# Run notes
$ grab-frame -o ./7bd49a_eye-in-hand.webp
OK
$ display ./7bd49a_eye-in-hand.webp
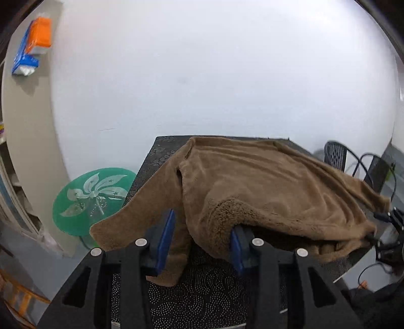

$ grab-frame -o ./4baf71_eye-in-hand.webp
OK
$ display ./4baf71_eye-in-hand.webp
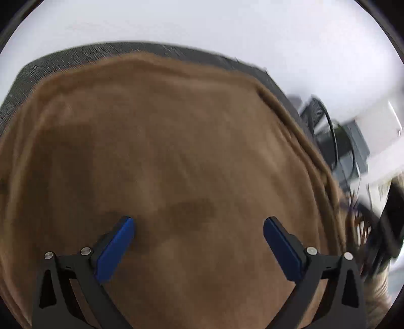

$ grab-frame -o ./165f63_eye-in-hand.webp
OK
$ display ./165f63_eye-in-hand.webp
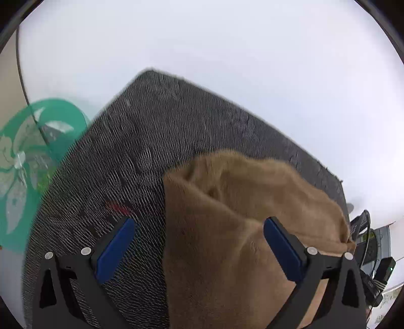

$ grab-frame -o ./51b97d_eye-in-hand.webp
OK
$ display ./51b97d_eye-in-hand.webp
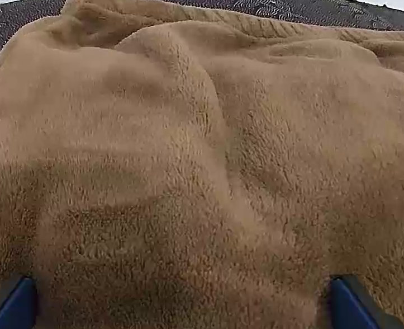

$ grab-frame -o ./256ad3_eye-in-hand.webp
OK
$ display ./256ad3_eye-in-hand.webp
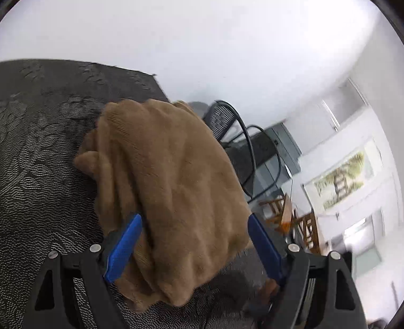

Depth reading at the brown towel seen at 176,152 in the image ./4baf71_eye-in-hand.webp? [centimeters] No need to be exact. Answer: Depth: 16 cm.
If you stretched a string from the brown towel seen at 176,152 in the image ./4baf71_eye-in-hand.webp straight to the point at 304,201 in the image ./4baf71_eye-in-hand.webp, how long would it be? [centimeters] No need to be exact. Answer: Roughly 22 cm in a straight line.
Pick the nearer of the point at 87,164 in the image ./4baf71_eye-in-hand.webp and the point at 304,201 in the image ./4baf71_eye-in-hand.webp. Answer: The point at 87,164 in the image ./4baf71_eye-in-hand.webp is the nearer one.
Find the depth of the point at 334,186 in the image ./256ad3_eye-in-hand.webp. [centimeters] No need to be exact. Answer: Depth: 259 cm.
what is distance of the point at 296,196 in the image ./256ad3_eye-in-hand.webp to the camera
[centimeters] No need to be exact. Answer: Roughly 310 cm from the viewpoint.
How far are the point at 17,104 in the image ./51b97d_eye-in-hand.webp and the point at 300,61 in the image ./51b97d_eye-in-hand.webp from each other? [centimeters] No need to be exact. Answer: Around 15 cm, point to point.
